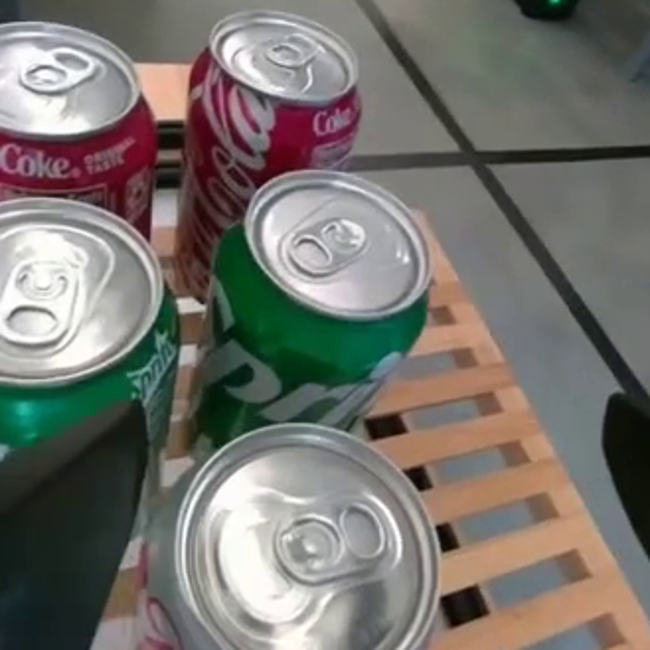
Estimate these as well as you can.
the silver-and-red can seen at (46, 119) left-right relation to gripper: left
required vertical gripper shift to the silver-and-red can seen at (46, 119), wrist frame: 2 inches up
